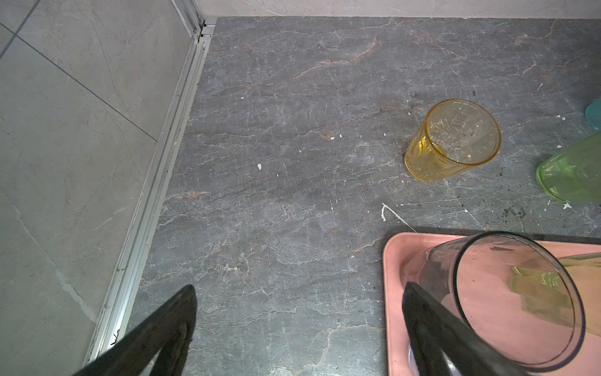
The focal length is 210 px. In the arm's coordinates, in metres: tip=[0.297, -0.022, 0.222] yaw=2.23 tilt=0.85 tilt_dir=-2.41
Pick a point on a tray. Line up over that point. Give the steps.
Tray: pixel (405, 243)
Where the gripper would land: (310, 279)
Offset right in the image ≈ 0.133 m
Offset up in the image ≈ 0.041 m
Image right, in the arm's axes = (cos(yaw), sin(yaw)) = (cos(2.23), sin(2.23)) = (-0.612, 0.790)
Image up, in the arm's axes = (-sin(yaw), cos(yaw)) = (-0.790, -0.612)
Move = offset right * image right + offset up * image up = 0.133 * (-0.612, 0.790) + 0.041 * (-0.790, -0.612) = (-0.114, 0.080) m
Target = tip + move = (0.297, -0.022) + (-0.114, 0.080) = (0.183, 0.058) m
Distance to move = sqrt((-0.114)^2 + 0.080^2) = 0.139 m
Lined up already (within 0.02 m)? 0.139 >= 0.02, so no
